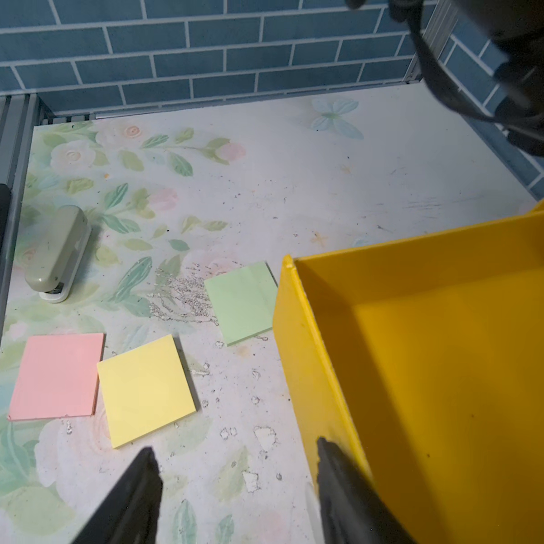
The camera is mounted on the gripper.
What's the spacing between the jaw tips and the pale green sticky note near <242, 291>, in mm? No need to be exact. Write numbers in words. Two hundred sixty-three millimetres.
Which way to the yellow sticky note near <143, 380> from the tool tip, left or right? Left.
Forward gap along the gripper's axis between gripper tips and the yellow sticky note near <143, 380>, in mm? No need to be exact. Write numbers in words. One hundred sixty-three millimetres.
